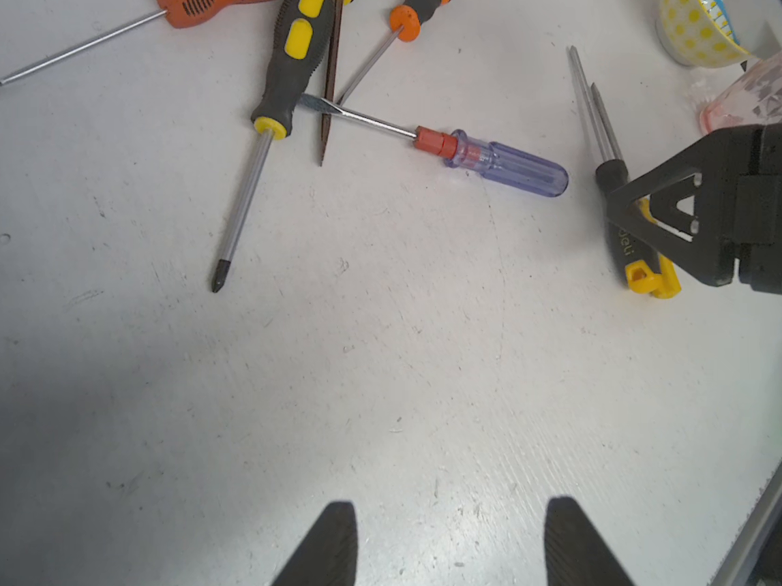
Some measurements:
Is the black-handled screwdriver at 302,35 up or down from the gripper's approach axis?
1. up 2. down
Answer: 1.
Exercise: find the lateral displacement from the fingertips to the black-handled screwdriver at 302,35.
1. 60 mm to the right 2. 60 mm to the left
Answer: 2.
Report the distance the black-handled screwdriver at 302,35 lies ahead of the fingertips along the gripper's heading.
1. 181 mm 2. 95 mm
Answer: 1.
